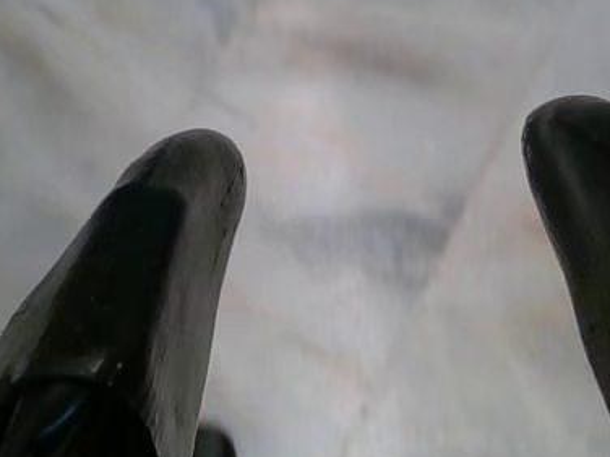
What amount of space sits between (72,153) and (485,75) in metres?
0.474

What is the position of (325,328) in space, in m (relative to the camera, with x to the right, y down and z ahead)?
(0.021, 0.104, 0.697)

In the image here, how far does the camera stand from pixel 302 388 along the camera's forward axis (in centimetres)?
68.5

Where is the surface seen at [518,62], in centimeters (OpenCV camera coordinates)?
(25.1, -19.5, 75.9)

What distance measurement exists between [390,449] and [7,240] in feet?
1.479

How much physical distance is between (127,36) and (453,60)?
375 millimetres

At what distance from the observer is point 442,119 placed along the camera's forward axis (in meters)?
0.738

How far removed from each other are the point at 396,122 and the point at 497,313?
0.773 feet

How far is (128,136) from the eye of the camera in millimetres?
710

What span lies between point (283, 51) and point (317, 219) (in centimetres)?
19.8

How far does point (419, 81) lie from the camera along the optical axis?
29.27 inches

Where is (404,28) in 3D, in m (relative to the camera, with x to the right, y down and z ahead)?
(0.117, -0.234, 0.753)

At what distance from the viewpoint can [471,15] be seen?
0.764 meters

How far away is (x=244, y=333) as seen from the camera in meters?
0.691

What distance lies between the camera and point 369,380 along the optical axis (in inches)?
27.20

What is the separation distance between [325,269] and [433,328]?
131mm

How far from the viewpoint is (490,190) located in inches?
28.70

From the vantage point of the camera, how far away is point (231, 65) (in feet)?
2.400
